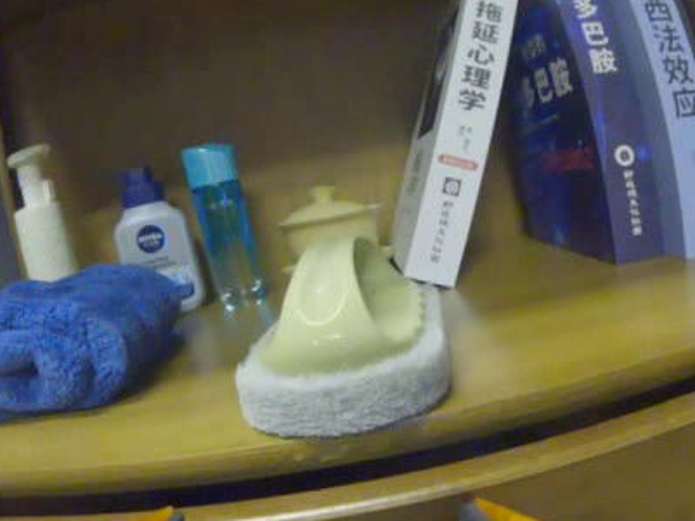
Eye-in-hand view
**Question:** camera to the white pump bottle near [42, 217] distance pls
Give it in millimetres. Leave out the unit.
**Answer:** 427

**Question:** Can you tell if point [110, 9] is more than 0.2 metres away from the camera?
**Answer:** Yes.

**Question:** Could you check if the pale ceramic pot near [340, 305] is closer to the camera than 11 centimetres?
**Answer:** No.

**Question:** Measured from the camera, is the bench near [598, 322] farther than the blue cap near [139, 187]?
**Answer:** No.

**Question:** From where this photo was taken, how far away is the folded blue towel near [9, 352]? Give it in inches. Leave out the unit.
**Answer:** 8.3

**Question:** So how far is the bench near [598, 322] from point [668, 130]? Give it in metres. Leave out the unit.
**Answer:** 0.147

